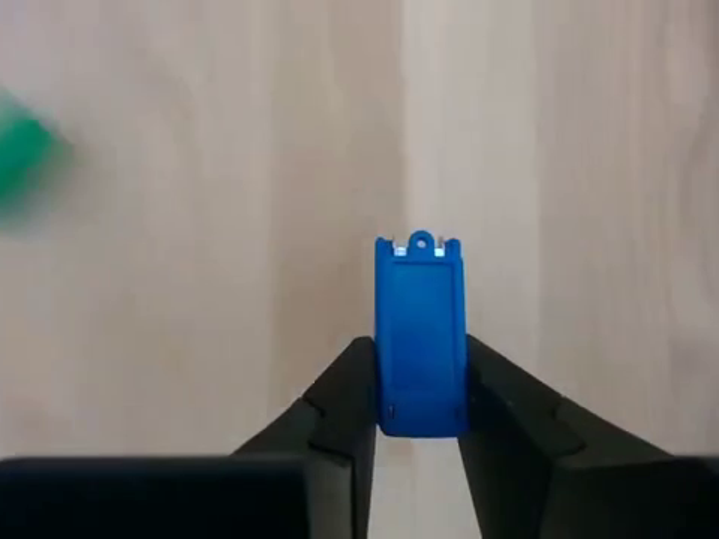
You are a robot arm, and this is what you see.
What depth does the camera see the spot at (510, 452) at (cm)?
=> 7.0 cm
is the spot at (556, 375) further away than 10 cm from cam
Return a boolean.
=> true
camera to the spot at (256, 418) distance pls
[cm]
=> 16.9 cm
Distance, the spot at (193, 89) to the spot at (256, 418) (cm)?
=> 11.7 cm
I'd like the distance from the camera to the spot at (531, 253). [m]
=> 0.171 m
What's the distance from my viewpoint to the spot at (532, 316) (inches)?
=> 6.7 in
